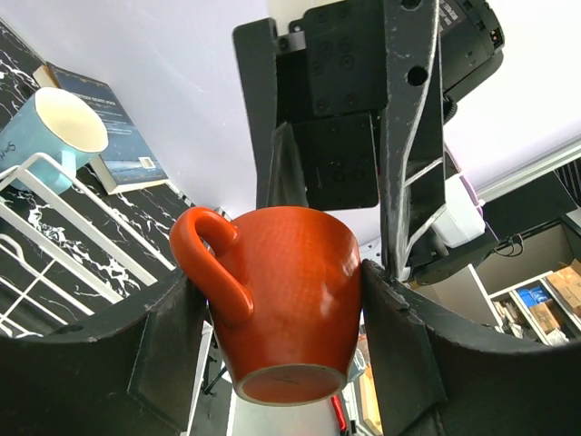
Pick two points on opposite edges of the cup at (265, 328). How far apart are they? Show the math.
Actual size ~ 6.8 cm
Edges: (264, 208), (266, 404)
Size in the image = sqrt((266 - 264)**2 + (404 - 208)**2) = 196 px
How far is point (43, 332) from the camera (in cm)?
36.3
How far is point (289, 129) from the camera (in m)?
0.167
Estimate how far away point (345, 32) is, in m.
0.158
